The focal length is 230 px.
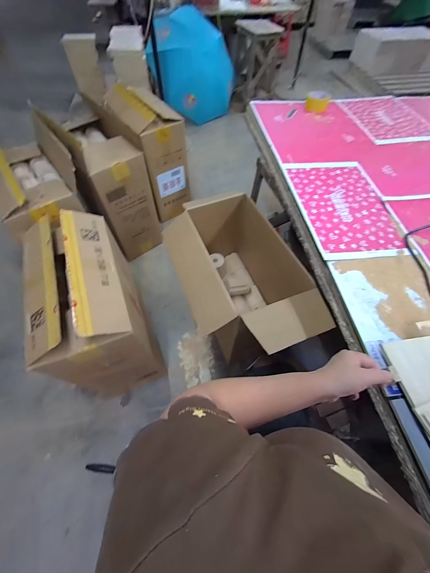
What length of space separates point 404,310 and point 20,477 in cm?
138.3

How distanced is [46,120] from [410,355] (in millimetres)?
1356

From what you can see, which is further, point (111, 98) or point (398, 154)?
point (111, 98)

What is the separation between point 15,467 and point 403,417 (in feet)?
4.12

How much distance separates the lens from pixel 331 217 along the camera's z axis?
2.180 feet

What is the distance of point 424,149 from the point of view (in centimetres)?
84.5

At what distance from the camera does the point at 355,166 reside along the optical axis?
79.5 centimetres

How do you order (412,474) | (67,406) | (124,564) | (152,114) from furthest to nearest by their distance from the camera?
(152,114), (67,406), (412,474), (124,564)

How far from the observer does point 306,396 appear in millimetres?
322

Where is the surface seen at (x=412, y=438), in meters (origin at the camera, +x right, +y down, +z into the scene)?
(0.339, 0.260, 0.397)

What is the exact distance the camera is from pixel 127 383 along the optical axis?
89.8 centimetres

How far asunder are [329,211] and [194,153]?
1.79 meters

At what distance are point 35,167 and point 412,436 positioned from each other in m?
1.50

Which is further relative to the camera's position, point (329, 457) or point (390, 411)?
point (390, 411)

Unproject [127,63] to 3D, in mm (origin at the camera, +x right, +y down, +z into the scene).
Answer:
(-700, -1780, 1846)

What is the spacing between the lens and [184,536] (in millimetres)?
121

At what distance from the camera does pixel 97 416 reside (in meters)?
1.00

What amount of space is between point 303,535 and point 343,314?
48.3 cm

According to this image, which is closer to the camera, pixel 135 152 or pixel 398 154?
pixel 398 154

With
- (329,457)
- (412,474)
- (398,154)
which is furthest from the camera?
(398,154)

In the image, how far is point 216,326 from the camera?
0.65 meters

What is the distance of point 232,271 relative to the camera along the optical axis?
3.661 ft

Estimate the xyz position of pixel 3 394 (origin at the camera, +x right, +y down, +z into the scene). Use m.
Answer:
(-0.971, 0.494, 1.061)
